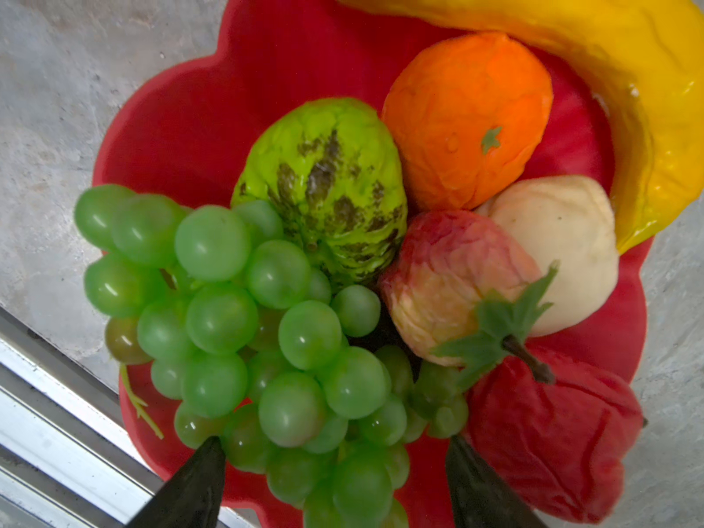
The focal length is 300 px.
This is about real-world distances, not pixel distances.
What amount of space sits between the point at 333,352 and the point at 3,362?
0.170 metres

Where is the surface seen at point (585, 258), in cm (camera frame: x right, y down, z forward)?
(9.3, -0.2, 12.4)

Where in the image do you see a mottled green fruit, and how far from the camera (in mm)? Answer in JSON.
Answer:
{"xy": [326, 183], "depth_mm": 90}

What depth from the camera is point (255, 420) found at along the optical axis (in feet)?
0.271

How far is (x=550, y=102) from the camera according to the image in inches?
4.80

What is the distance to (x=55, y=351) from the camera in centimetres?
13.6

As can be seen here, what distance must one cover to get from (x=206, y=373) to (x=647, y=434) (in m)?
0.340

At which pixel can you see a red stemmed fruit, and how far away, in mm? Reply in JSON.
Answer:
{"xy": [566, 434], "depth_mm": 115}

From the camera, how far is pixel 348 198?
9.2 cm

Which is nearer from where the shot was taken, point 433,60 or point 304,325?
point 304,325

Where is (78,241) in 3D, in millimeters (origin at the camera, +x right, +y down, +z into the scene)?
(-131, -10, 135)

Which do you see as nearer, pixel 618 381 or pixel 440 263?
pixel 440 263

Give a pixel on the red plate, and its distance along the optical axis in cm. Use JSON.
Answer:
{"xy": [181, 119], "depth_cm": 10.6}

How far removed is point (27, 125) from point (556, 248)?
23.3 cm

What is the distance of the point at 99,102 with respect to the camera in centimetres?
13.4

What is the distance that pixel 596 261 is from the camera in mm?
126

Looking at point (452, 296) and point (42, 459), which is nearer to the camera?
point (452, 296)

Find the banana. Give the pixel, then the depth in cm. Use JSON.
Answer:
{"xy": [656, 115], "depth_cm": 11.9}

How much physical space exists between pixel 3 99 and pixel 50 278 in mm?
75

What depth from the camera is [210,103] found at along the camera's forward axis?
0.358 ft

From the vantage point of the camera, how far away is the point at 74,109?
5.17 inches
